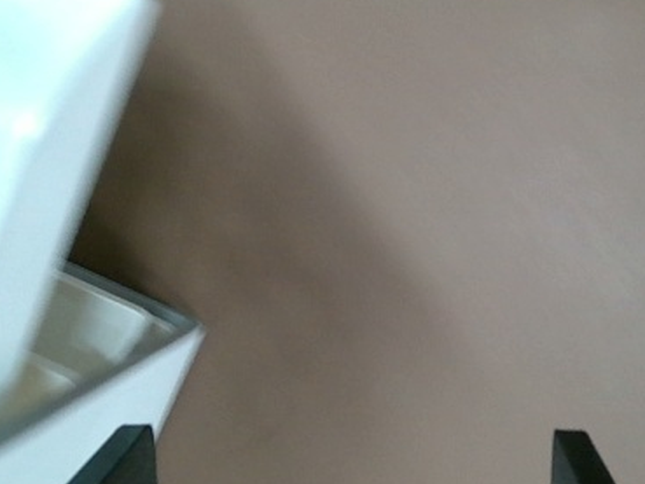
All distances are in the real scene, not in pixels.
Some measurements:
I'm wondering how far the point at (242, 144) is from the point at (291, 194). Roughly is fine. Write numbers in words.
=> Five centimetres.
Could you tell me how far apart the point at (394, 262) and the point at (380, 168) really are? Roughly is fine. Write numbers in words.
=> Seven centimetres.
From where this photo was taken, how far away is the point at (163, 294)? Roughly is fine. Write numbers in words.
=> Fifty-two centimetres.
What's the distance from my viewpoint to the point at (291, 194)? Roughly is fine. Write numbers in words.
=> Fifty centimetres.
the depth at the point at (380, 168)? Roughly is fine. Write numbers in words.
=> Forty-eight centimetres.
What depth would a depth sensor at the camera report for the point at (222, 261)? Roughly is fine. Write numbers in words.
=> Fifty-one centimetres.
